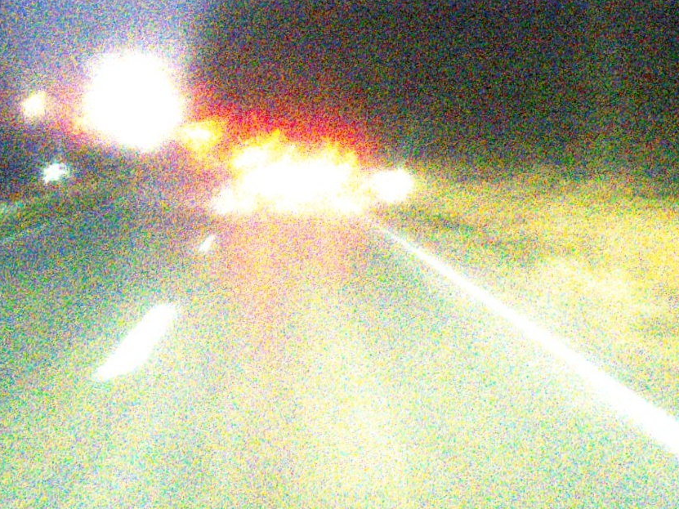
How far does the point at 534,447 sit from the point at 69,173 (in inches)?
1146

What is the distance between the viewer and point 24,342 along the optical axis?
36.3 ft

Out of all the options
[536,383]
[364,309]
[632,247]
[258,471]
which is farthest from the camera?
[632,247]

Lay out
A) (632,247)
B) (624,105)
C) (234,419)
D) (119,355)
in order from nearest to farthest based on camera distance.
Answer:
(234,419) → (119,355) → (632,247) → (624,105)

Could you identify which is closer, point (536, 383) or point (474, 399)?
point (474, 399)

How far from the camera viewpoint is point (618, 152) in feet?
78.9

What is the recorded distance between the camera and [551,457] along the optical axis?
6942 mm

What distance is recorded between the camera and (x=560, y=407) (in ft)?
26.9

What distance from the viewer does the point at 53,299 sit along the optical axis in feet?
46.9

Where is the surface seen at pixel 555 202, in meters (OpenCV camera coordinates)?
(3.85, -0.89, 23.56)

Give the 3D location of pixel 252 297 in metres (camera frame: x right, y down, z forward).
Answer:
(-0.94, 0.44, 14.38)

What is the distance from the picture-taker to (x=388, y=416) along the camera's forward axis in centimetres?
796

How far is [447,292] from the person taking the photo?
14456 millimetres

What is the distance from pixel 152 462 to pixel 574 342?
5.18 metres

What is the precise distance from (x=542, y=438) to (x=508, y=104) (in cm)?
3666

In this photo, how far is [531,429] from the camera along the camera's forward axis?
7.55 meters

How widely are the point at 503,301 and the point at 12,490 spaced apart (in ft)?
27.6

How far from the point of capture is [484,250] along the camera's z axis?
18738 millimetres

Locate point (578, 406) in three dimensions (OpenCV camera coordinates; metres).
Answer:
(1.48, 0.89, 8.24)

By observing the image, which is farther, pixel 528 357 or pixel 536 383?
pixel 528 357

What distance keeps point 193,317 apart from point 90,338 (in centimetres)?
192

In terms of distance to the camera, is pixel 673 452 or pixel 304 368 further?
pixel 304 368

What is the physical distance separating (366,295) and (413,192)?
1005 inches
